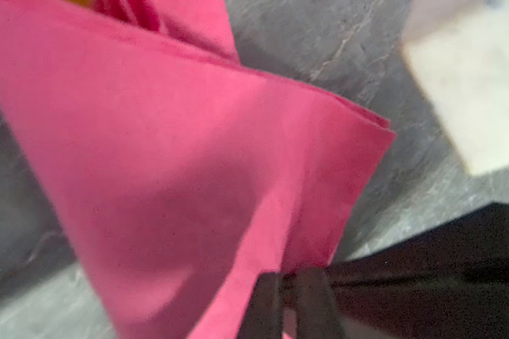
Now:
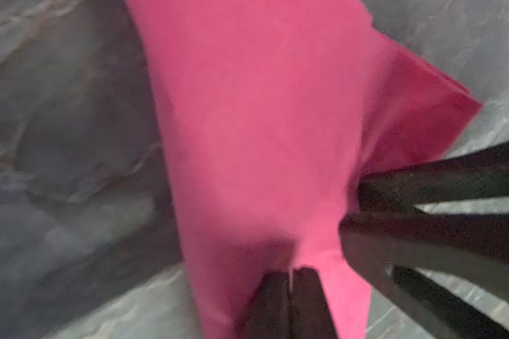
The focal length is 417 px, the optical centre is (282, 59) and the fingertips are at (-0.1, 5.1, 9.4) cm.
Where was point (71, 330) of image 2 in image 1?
out of view
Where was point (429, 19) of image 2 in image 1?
[323, 65]
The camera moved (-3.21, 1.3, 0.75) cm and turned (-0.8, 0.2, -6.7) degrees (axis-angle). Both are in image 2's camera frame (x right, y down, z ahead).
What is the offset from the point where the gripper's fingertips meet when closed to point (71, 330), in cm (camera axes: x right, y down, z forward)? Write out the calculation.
In image 1: out of view, so can't triangulate
Depth ≈ 9.3 cm
Right of the camera ≈ -4.7 cm
Down from the camera ≈ 5.7 cm
From the fingertips = (right, down, depth) - fingertips = (-4.7, 5.7, 9.3) - (-0.1, 5.1, 9.4) = (-4.6, 0.6, -0.1) cm
If I closed now, would that point be between the fingertips? maybe
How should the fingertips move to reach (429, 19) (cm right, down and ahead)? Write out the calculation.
In image 1: (323, 65)
Lens distortion: small
With the camera's turn undone = (323, 65) rotated by (0.8, -0.2, 6.7) degrees = (321, 64)
Shift in x = 321 - 429 = -108 px
Pixels from centre = 321 - 282 = 39 px
Depth = (focal length × move right - pixels from centre × move ahead) / shift = (417 × (-3.21) - 39 × 0.75) / (-108) = (-1338.57 - 29.25) / (-108) = -1367.82 / (-108) = 12.7 cm
Right of the camera = (x - centre x) × depth / focal length = (429 - 282) × 12.7 / 417 = 4.5 cm
Down from the camera = (y - centre y) × depth / focal length = (19 - 59) × 12.7 / 417 = -1.2 cm
From the fingertips = (right, down, depth) - fingertips = (4.5, -1.2, 12.7) - (-0.1, 5.1, 9.4) = (4.6, -6.3, 3.3) cm
If I closed now, would that point be between the fingertips? no
